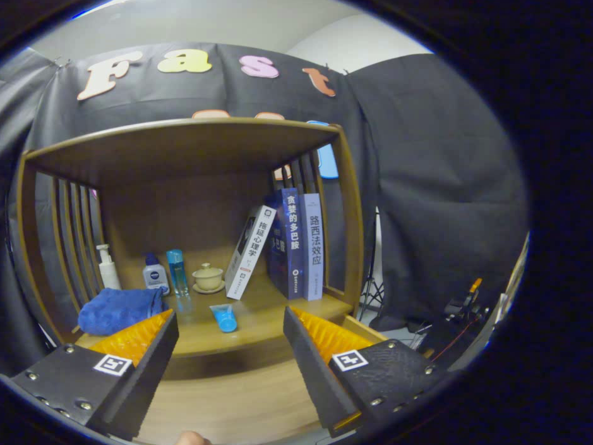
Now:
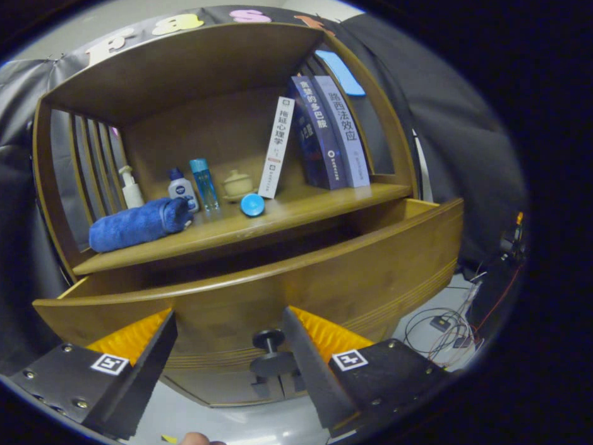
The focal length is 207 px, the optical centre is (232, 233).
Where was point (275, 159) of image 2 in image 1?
[246, 269]
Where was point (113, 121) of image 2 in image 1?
[93, 184]
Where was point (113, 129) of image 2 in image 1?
[92, 192]
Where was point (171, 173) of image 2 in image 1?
[147, 258]
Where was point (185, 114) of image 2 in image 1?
[166, 191]
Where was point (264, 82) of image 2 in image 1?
[251, 168]
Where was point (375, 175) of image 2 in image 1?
[328, 288]
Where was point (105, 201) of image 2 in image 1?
[85, 280]
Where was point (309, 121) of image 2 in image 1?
[284, 238]
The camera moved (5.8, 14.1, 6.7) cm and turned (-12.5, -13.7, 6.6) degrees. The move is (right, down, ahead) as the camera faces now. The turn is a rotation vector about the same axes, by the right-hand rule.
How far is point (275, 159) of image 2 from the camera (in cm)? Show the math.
Match in image 1: (246, 269)
Lens distortion: too large to triangulate
Depth ≈ 36.7 cm
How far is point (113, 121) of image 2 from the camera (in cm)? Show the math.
Match in image 1: (93, 184)
Lens distortion: too large to triangulate
Depth ≈ 43.0 cm
